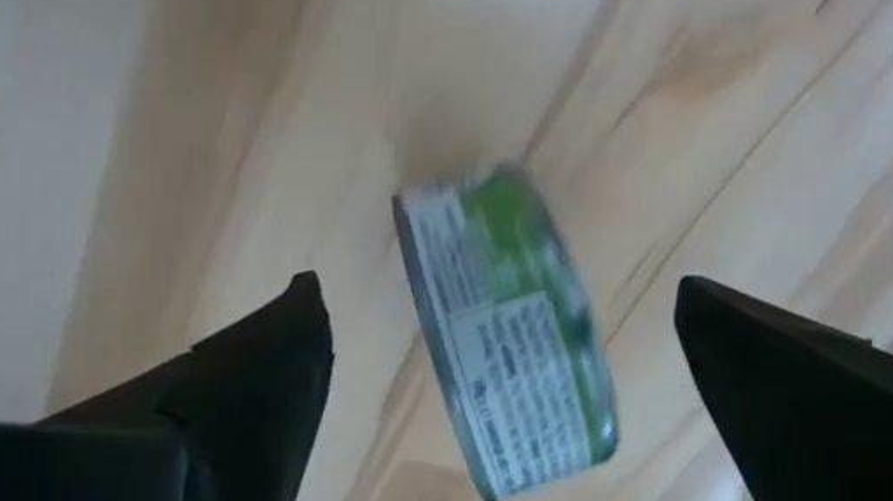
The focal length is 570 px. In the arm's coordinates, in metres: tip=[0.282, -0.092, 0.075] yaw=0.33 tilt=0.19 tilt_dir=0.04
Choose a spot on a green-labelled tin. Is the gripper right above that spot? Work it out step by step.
Green-labelled tin: pixel (509, 325)
Spot straight below the gripper: (514, 302)
Error right in the picture ≈ -0.001 m
Error up in the picture ≈ -0.004 m
Picture right, in the arm's axes = (cos(yaw), sin(yaw)) = (cos(0.33), sin(0.33)) = (0.946, 0.324)
Picture up, in the arm's axes = (-sin(yaw), cos(yaw)) = (-0.324, 0.946)
Move = error right × picture right + error up × picture up = -0.001 × (0.946, 0.324) + (-0.004) × (-0.324, 0.946) = (0.000, -0.004) m
New position = tip + move = (0.282, -0.092) + (0.000, -0.004) = (0.282, -0.096) m
Length of the move = √(0.000² + (-0.004)²) = 0.004 m
Lined up (within 0.02 m)? 0.004 < 0.02, so yes
